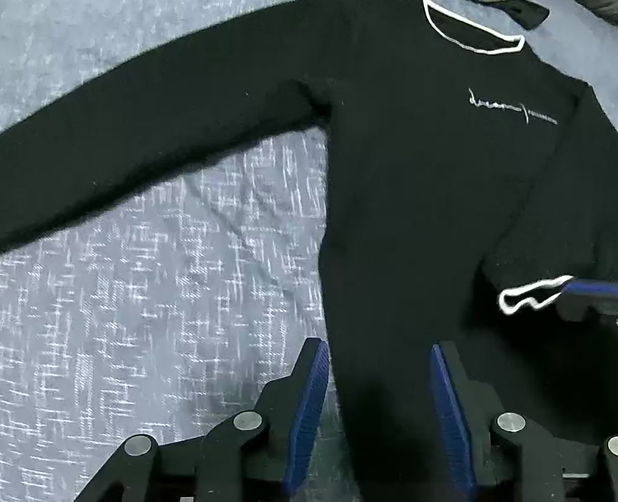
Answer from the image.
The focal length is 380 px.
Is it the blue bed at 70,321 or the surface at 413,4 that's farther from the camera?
the surface at 413,4
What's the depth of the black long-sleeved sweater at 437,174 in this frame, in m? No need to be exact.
about 0.29 meters
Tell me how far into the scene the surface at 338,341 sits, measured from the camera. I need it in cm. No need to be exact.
about 22 centimeters
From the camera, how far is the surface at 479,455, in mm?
about 63 millimeters
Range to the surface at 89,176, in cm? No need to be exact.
about 21 centimeters
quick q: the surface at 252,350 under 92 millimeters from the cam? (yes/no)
no
